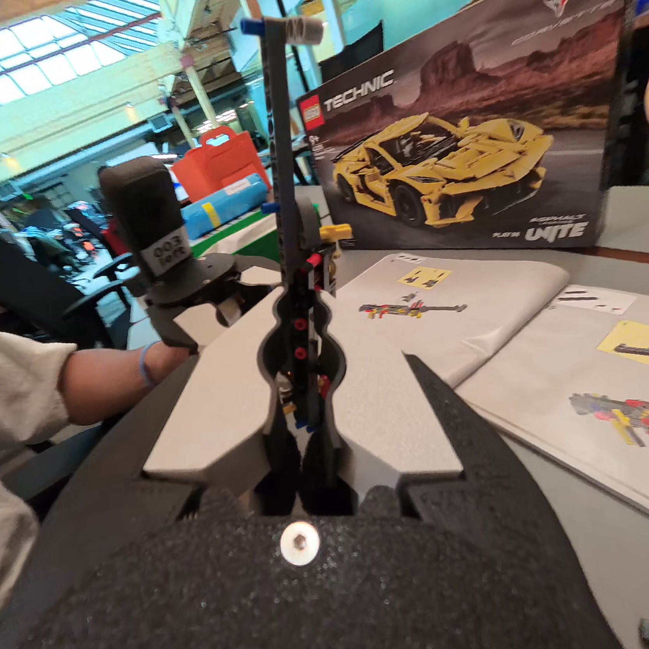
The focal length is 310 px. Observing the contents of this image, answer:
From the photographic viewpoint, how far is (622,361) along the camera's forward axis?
0.257m

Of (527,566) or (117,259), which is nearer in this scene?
(527,566)

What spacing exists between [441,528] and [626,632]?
0.189 meters

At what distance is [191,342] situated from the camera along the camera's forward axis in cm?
18.8

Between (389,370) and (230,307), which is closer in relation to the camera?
(389,370)

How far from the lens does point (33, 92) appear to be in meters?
4.568

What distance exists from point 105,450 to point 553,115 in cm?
45.2

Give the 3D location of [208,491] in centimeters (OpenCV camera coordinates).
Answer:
(-2.2, 3.2, 5.8)

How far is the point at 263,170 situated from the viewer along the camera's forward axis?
1.453m

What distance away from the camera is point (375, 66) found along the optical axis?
403 mm

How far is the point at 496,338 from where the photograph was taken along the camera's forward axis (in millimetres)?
307

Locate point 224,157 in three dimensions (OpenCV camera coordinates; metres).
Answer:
(-0.432, -0.707, 1.314)

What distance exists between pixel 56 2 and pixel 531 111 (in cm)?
562.6

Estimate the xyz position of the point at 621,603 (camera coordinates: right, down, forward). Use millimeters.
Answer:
(144, 136, 163)

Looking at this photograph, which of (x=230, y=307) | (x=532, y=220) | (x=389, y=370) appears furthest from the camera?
(x=532, y=220)

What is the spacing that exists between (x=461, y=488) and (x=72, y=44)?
7316 millimetres

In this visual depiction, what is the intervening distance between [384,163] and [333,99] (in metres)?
0.118

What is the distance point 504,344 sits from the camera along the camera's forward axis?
30.9cm

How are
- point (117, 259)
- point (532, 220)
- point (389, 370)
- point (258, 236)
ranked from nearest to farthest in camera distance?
point (389, 370)
point (532, 220)
point (258, 236)
point (117, 259)

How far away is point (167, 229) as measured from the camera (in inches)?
9.06

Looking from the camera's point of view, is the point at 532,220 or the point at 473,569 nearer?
the point at 473,569

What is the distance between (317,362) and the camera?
0.508 ft

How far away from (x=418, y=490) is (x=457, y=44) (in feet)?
1.474
